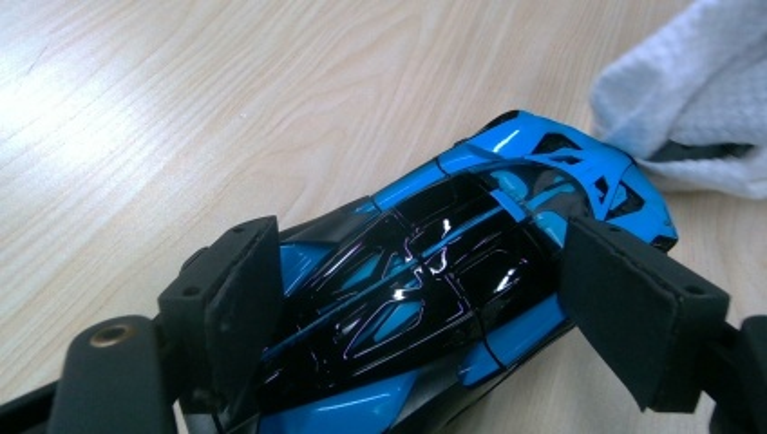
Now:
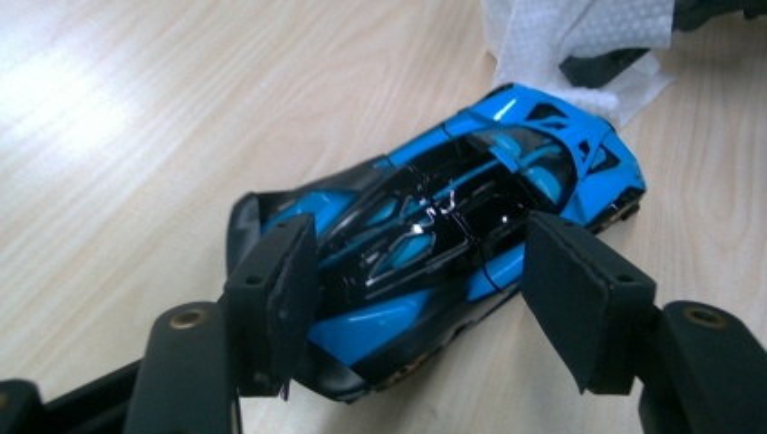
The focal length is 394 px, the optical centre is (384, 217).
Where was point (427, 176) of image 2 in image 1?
[417, 227]
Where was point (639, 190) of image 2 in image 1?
[669, 240]
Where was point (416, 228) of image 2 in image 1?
[402, 293]
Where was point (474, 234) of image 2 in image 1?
[472, 300]
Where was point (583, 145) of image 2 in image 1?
[600, 183]
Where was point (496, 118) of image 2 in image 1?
[498, 152]
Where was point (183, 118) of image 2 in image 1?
[155, 152]
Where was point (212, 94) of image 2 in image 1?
[188, 126]
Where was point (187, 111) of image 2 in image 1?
[159, 144]
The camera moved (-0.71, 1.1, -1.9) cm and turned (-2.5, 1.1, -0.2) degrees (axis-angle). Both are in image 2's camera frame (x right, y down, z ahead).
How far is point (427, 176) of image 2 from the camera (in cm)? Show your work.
Same point in image 1: (417, 227)
Lens distortion: small
With the camera's turn undone = (417, 227) rotated by (2.5, -1.1, 0.2) degrees = (409, 210)
Shift in y = 210 - 176 = 34 px
Pixels from centre = 210 - 217 = -7 px
Depth = (focal length * move down - pixels from centre * move ahead) / shift = (394 * 1.1 - (-7) * (-1.9)) / 34 = (433.4 - 13.3) / 34 = 420.1 / 34 = 12.4 cm
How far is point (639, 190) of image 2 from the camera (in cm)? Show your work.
Same point in image 1: (669, 240)
Lens distortion: small
With the camera's turn undone = (669, 240) rotated by (2.5, -1.1, 0.2) degrees = (657, 224)
Shift in y = 224 - 190 = 34 px
Pixels from centre = 224 - 217 = 7 px
Depth = (focal length * move down - pixels from centre * move ahead) / shift = (394 * 1.1 - 7 * (-1.9)) / 34 = (433.4 - (-13.3)) / 34 = 446.7 / 34 = 13.1 cm
